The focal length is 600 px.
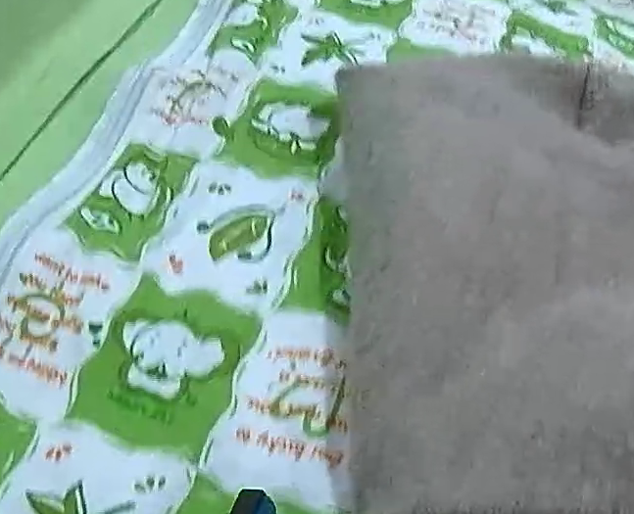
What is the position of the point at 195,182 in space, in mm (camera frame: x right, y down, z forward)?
(-37, -23, 179)

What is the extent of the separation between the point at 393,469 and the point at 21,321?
0.326ft

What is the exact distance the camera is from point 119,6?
0.798 ft

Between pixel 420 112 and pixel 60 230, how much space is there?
0.110m

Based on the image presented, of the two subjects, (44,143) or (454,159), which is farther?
(44,143)

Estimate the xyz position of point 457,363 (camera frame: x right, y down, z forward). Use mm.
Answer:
(29, 22, 120)

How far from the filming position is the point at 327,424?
13.2 centimetres

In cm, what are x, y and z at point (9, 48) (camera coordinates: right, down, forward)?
(-13.1, -9.2, 22.4)

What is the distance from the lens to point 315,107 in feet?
0.671

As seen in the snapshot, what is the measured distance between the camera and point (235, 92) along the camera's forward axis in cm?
20.7

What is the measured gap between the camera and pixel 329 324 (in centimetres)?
15.1

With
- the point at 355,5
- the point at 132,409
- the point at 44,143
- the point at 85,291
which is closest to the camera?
the point at 132,409

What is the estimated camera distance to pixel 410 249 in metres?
0.141

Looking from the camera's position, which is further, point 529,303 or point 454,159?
point 454,159

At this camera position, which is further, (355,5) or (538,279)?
(355,5)

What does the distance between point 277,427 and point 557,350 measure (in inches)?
2.48

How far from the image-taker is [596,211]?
15.8 centimetres

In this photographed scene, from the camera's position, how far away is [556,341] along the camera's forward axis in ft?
0.390

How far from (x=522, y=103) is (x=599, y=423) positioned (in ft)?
0.398

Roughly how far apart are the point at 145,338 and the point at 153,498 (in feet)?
0.133

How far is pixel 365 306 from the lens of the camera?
0.136m

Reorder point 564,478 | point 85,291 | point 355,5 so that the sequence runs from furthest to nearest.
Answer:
1. point 355,5
2. point 85,291
3. point 564,478

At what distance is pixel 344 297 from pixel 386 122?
0.054 meters
